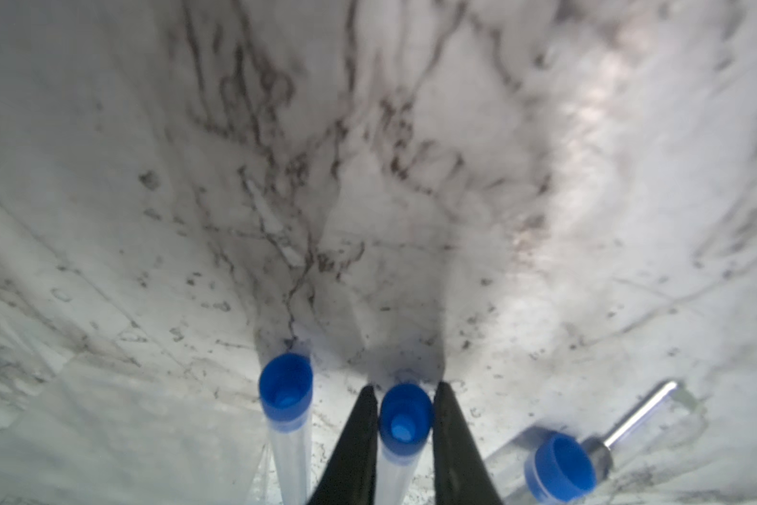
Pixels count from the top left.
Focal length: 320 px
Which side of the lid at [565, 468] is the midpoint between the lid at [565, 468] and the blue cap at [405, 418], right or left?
left
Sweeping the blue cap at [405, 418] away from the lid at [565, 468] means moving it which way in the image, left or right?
left
